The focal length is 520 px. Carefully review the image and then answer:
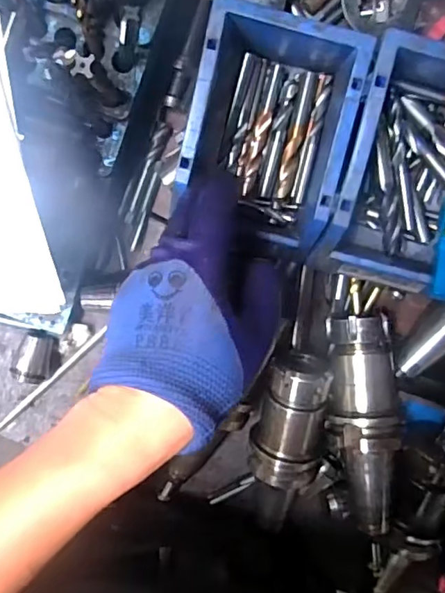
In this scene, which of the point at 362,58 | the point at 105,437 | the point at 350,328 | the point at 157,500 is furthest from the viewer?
the point at 157,500

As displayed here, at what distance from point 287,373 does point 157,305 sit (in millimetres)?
160

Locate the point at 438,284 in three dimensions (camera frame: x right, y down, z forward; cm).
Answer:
(14.2, -0.8, 35.0)

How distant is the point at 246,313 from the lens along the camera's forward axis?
0.290 m

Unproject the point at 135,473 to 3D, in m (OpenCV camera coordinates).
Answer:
(-0.044, 0.089, 0.262)

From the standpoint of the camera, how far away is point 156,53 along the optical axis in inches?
15.91

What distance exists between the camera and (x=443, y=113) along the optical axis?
377 mm

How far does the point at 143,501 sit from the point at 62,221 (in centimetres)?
24.9

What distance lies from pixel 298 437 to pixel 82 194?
26.2 cm

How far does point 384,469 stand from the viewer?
0.410m

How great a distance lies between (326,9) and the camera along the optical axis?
0.406 m

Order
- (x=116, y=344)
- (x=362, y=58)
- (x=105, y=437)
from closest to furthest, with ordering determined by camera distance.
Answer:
(x=105, y=437) < (x=116, y=344) < (x=362, y=58)

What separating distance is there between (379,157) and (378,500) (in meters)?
0.259

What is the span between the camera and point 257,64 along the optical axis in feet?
1.242

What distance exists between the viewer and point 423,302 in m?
0.455

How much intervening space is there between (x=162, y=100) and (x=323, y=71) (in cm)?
12.6

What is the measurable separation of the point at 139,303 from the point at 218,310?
0.044 meters

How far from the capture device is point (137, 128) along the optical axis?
0.418 metres

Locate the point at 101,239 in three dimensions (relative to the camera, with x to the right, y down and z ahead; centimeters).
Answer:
(-10.1, -4.7, 43.1)

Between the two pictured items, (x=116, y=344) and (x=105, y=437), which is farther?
(x=116, y=344)

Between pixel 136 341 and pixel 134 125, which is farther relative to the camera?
pixel 134 125

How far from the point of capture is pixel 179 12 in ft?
1.344
